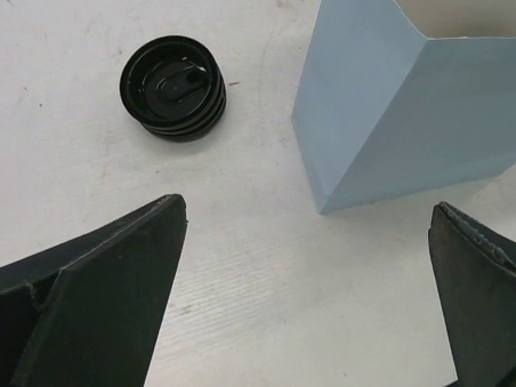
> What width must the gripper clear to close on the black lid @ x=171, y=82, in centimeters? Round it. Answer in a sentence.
The width across the black lid @ x=171, y=82 works out to 10 centimeters.
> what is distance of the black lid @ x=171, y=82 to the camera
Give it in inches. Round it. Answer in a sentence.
The range from the camera to the black lid @ x=171, y=82 is 16 inches.
